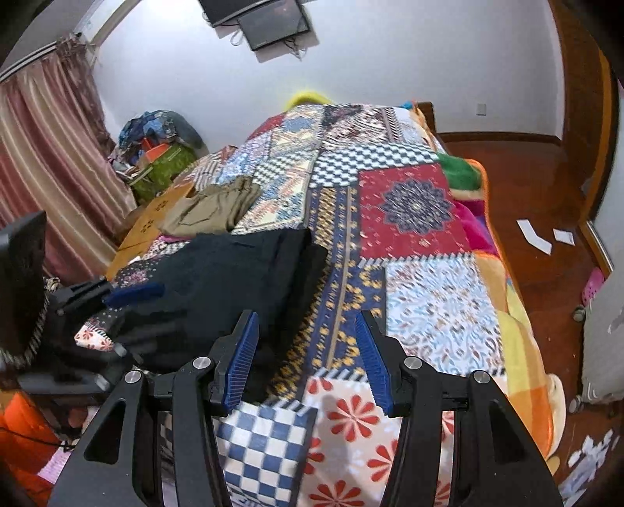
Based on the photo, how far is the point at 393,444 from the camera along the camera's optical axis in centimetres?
13.7

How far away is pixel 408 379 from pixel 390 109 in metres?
0.722

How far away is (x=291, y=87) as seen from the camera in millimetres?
1305

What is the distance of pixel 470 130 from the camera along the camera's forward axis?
4.144ft

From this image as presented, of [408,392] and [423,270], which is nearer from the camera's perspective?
[408,392]

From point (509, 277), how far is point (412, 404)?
36.2cm

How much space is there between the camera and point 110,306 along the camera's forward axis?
149mm

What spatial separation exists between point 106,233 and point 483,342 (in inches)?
80.96

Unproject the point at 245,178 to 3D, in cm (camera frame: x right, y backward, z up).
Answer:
(-14.7, -57.3, 20.4)

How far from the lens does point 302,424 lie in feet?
0.533

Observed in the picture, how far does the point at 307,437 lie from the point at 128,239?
106.9 centimetres

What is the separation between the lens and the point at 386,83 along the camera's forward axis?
1.181 metres

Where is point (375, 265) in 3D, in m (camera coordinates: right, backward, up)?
(0.092, -0.298, -0.007)

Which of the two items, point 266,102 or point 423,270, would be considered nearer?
point 423,270

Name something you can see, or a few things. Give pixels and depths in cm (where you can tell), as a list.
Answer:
- cardboard box (148, 226): 83.5 cm
- quilt (429, 296): 24.1 cm
- curtain (47, 156)

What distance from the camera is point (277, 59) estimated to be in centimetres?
114.6

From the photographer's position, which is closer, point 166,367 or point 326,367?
point 166,367

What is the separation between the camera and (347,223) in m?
0.357
